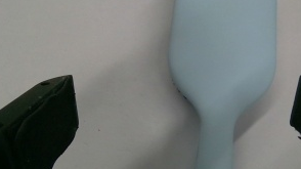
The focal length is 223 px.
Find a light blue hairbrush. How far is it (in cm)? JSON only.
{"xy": [222, 56], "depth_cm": 14.2}
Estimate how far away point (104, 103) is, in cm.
16.5
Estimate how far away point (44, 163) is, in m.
0.070
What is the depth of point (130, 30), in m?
0.186
